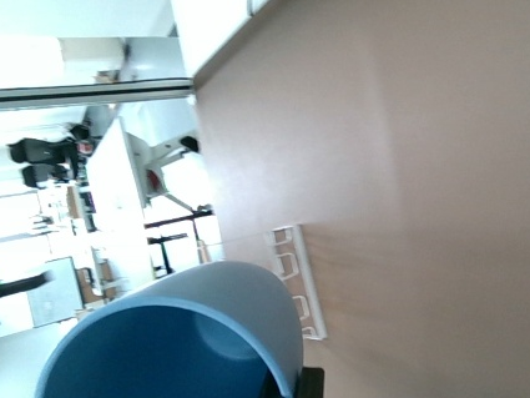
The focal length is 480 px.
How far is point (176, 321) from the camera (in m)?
0.23
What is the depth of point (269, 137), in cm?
97.8
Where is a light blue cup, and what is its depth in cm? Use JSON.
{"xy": [172, 357], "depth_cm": 22.0}
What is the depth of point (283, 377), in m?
0.14
